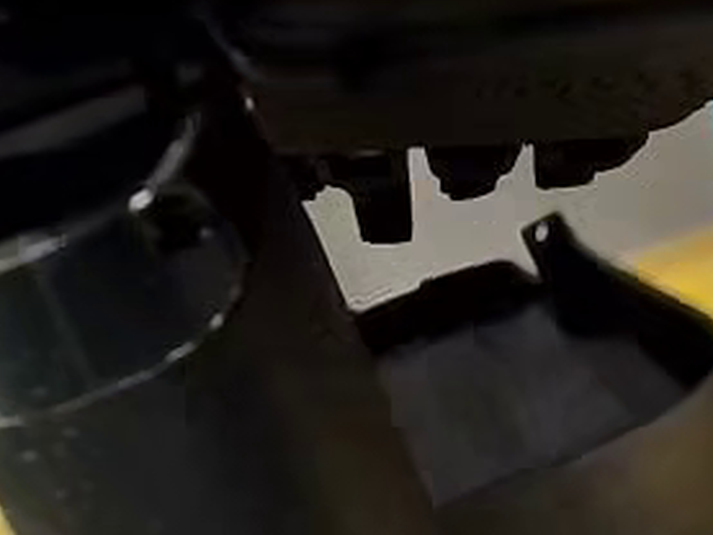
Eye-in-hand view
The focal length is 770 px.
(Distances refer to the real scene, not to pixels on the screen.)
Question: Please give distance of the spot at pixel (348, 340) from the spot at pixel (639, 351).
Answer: About 11.4 cm, straight-line.

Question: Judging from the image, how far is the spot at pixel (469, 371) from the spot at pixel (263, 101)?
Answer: I get 12.9 cm.

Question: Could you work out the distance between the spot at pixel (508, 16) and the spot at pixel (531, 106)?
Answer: Approximately 1.4 cm.

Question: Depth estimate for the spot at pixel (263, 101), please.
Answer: The spot at pixel (263, 101) sits about 7.0 cm away.

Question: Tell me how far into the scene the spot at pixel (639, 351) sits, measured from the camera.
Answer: About 16.2 cm.

